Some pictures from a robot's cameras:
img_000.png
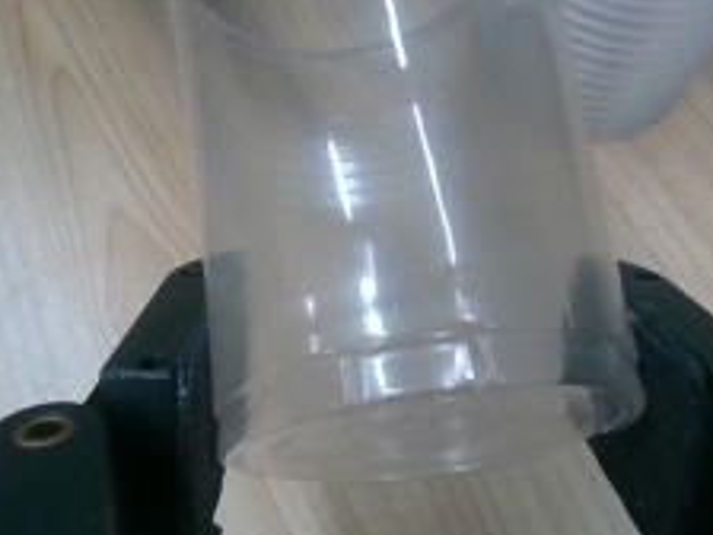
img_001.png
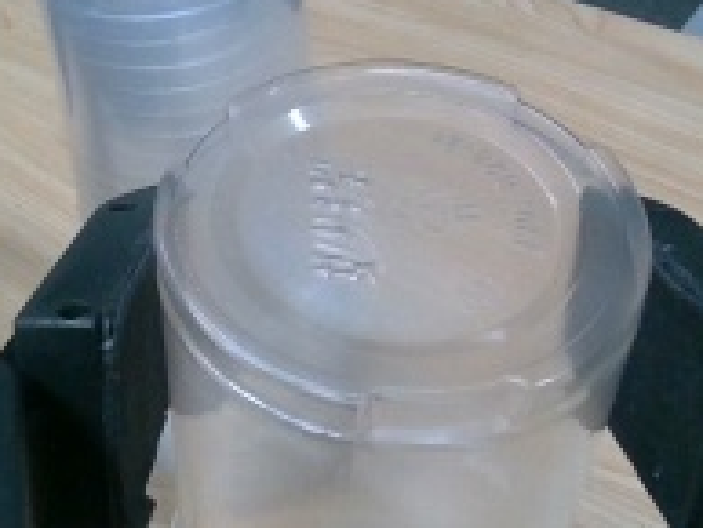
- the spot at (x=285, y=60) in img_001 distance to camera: 15.3 centimeters.
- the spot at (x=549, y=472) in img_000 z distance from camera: 18.3 centimeters.
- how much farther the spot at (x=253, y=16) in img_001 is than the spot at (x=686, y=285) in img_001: 6.1 centimeters.
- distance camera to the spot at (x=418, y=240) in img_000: 6.7 centimeters.
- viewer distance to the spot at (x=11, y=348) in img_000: 19.1 centimeters.
